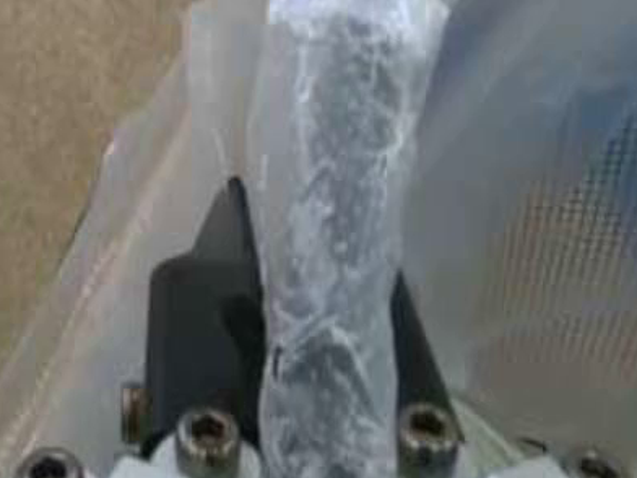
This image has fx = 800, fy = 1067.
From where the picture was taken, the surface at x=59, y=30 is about 55 cm away.
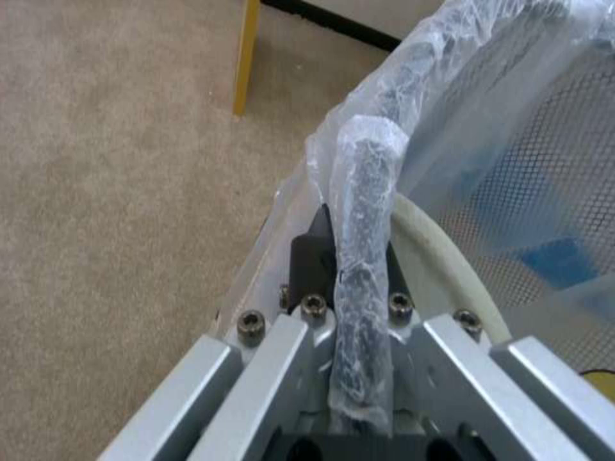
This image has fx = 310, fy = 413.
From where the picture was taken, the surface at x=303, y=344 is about 8 cm away.
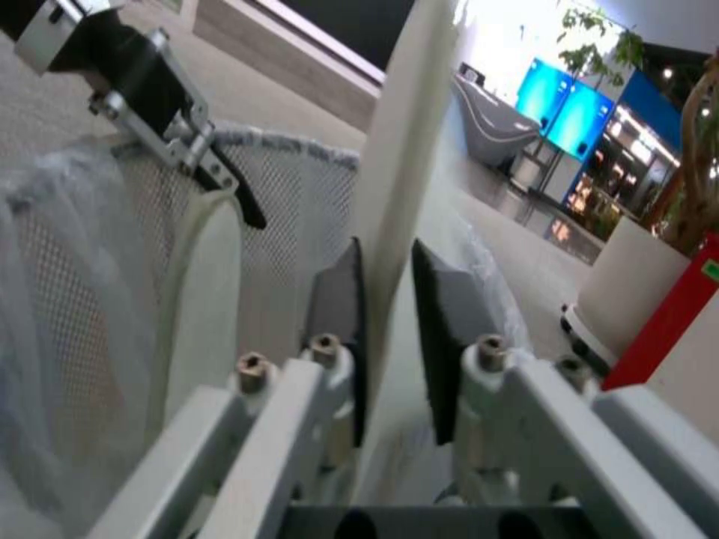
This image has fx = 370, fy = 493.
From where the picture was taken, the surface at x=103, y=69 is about 18 cm away.
